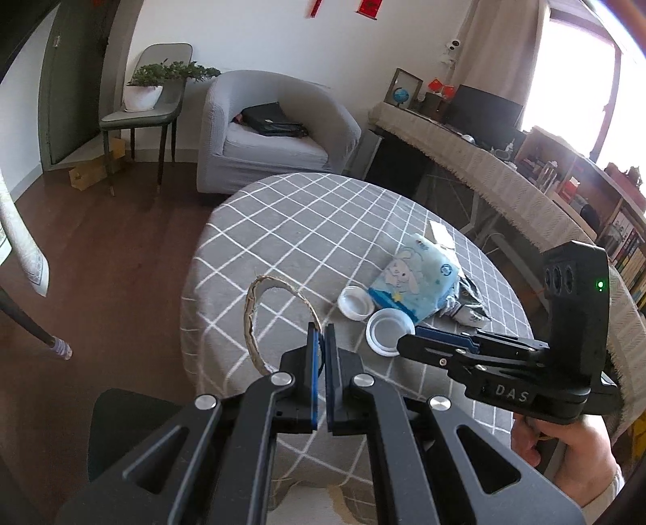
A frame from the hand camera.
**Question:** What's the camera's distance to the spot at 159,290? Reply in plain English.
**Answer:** The spot at 159,290 sits 703 millimeters from the camera.

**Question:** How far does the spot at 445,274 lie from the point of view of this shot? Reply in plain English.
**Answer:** Along the camera's viewing axis, the spot at 445,274 is 201 millimeters out.

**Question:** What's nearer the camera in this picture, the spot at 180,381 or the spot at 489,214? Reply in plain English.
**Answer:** Looking at the spot at 180,381 and the spot at 489,214, what sits nearer the lens is the spot at 180,381.

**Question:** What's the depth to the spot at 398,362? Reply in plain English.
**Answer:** The z-distance from the camera to the spot at 398,362 is 185 millimeters.

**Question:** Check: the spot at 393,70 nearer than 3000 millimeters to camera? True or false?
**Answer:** True

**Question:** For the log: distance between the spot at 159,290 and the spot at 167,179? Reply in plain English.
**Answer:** The Euclidean distance from the spot at 159,290 to the spot at 167,179 measures 820 millimeters.

